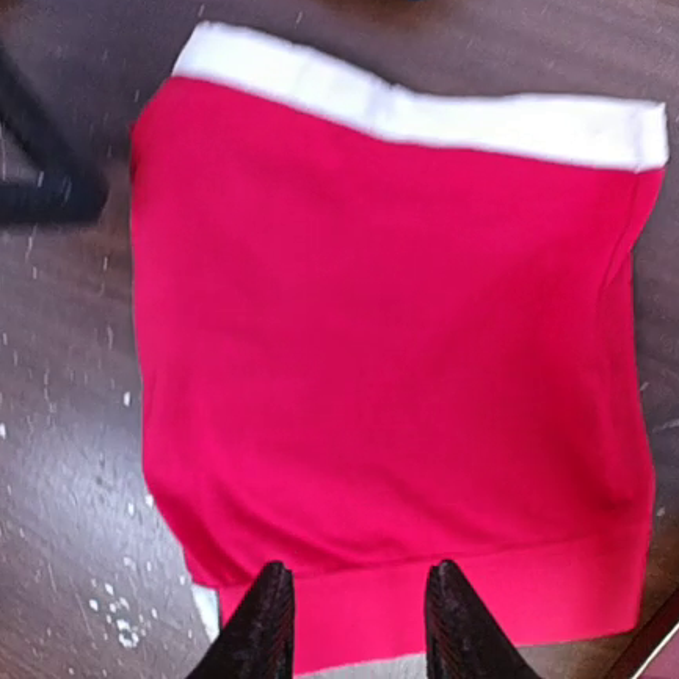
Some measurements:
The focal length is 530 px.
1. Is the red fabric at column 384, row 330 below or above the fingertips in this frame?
Above.
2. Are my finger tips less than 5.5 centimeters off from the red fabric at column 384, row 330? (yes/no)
No.
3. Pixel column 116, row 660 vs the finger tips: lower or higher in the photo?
Lower.
